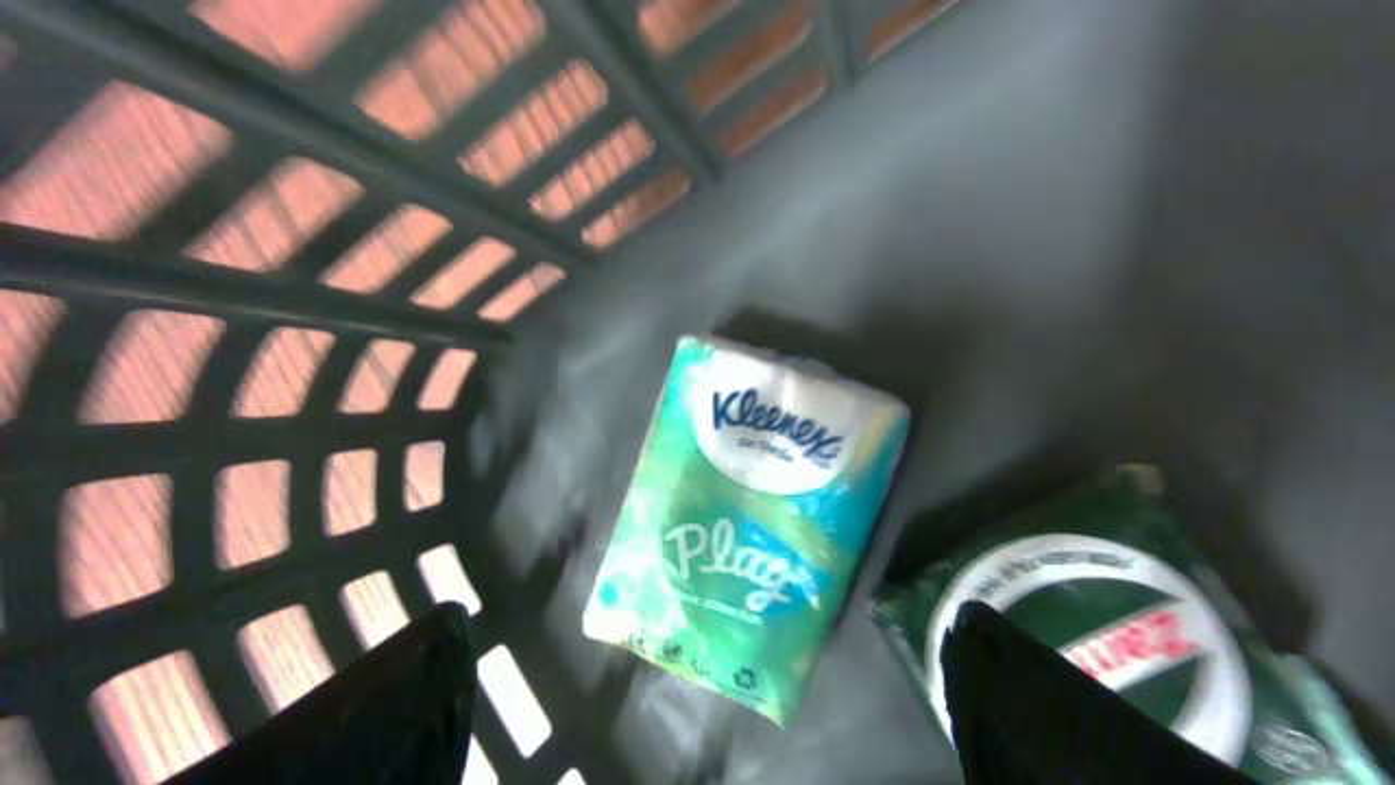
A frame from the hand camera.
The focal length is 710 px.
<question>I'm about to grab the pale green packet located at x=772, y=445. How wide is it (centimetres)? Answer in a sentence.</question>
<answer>The width of the pale green packet located at x=772, y=445 is 5.3 cm.</answer>
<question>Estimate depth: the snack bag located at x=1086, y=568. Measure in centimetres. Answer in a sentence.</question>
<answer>The snack bag located at x=1086, y=568 appears at a camera distance of 14.4 cm.</answer>
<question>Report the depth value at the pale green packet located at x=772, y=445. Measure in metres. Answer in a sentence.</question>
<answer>In camera coordinates, the pale green packet located at x=772, y=445 has a depth of 0.153 m.</answer>
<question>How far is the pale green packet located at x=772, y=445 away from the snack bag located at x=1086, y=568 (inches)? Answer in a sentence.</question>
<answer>Going straight from the pale green packet located at x=772, y=445 to the snack bag located at x=1086, y=568 covers 2.7 in.</answer>
